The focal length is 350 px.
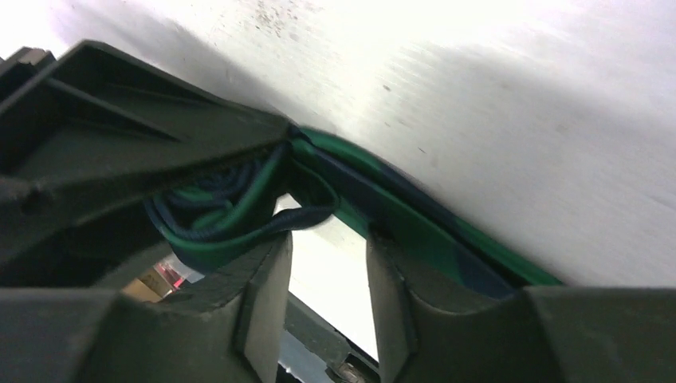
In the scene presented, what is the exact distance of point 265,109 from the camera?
0.143 m

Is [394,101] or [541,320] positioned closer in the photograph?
[541,320]

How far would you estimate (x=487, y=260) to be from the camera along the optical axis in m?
0.114

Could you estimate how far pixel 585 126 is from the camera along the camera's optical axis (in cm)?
7.3

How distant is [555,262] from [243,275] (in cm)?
9.0

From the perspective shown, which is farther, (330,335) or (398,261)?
(330,335)

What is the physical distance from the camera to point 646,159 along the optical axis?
70mm

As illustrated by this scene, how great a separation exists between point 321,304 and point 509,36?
0.247 metres

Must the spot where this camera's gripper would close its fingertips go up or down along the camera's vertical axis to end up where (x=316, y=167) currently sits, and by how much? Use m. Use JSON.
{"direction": "up", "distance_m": 0.028}

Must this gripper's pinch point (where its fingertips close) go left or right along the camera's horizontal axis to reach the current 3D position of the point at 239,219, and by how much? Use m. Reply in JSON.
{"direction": "left", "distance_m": 0.033}

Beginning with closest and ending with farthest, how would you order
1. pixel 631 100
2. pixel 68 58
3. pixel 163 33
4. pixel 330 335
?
pixel 631 100
pixel 68 58
pixel 163 33
pixel 330 335

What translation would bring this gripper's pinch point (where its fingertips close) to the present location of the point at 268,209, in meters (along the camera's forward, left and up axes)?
(-0.009, 0.024, 0.011)

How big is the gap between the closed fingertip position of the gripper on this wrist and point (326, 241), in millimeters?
45

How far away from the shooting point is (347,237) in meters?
0.174

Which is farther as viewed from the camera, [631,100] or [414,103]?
[414,103]

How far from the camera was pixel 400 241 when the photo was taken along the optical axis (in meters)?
0.134

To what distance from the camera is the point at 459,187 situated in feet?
0.348

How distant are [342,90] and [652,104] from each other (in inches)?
2.94

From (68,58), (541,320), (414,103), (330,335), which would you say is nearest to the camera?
(541,320)

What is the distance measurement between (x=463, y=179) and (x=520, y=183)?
0.053ft

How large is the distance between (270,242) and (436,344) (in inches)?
2.96

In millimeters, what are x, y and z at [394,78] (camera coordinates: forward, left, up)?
(95, -16, 31)

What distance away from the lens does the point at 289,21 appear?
0.104 meters

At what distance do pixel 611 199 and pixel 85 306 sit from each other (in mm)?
101

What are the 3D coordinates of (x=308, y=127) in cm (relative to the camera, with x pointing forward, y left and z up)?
(13.3, 1.0, 2.5)

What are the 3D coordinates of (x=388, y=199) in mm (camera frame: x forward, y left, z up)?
(123, -19, -3)

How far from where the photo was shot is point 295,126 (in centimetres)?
13.6
